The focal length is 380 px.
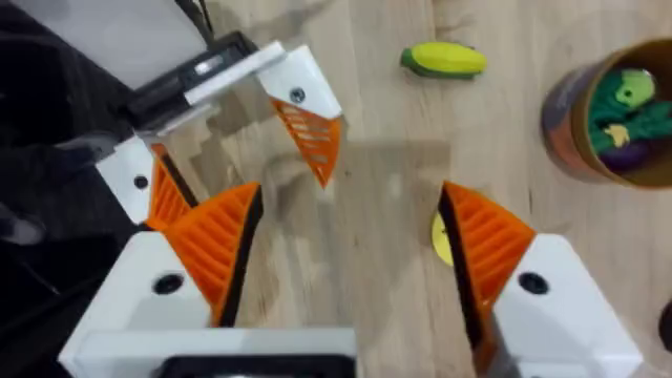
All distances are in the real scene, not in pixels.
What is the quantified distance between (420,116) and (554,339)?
1.197 feet

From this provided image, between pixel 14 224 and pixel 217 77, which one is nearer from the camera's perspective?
pixel 217 77

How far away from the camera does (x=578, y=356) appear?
0.099 metres

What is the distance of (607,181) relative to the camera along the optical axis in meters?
0.449

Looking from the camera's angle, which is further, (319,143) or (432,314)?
(432,314)

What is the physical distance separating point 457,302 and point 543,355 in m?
0.397

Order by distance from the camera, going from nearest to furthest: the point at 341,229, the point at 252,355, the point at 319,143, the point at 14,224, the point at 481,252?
the point at 252,355
the point at 481,252
the point at 319,143
the point at 341,229
the point at 14,224

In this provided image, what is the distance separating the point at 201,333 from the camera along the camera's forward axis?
10.0 centimetres

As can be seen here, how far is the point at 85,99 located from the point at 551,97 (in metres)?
1.420

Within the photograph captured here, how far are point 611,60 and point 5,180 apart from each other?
1349mm

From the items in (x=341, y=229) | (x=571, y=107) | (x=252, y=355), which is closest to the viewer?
(x=252, y=355)

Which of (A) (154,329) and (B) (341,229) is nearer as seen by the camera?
(A) (154,329)

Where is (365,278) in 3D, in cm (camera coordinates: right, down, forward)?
(3.1, 11.7, 46.9)

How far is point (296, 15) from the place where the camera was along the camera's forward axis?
0.433 m

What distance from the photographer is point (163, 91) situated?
0.835 feet

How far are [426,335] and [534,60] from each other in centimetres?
35.1

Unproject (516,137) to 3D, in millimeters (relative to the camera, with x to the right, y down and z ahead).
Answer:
(205, -54, 448)

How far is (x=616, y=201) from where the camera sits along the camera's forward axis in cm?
45.6

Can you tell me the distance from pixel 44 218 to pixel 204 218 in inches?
59.18

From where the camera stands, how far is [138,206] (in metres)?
0.283

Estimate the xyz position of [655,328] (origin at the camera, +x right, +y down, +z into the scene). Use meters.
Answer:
(0.390, 0.179, 0.474)

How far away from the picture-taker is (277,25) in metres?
0.435

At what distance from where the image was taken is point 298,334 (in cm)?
9.9
